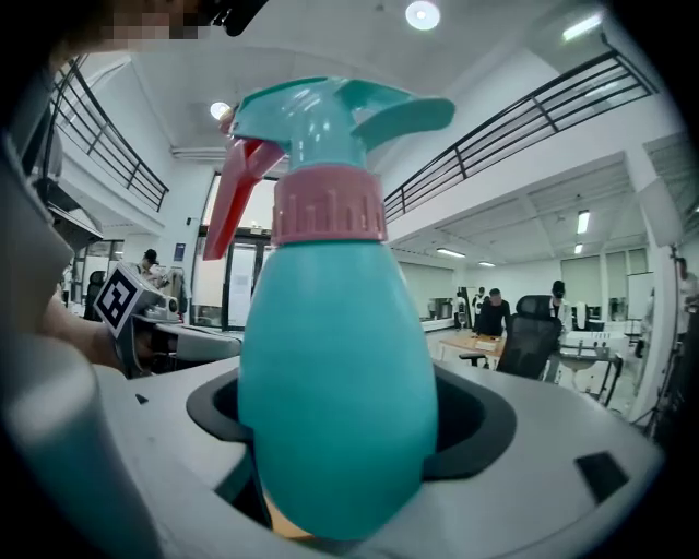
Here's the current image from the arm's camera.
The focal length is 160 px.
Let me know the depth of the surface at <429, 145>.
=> Somewhere near 248.0 centimeters.
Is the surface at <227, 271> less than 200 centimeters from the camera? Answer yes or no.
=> no
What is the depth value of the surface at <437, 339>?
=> That's 453.1 centimeters.
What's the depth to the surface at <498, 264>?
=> Close to 454.6 centimeters.
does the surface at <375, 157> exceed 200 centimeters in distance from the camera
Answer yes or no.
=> yes
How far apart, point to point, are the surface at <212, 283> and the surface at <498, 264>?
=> About 865.0 centimeters, straight-line.
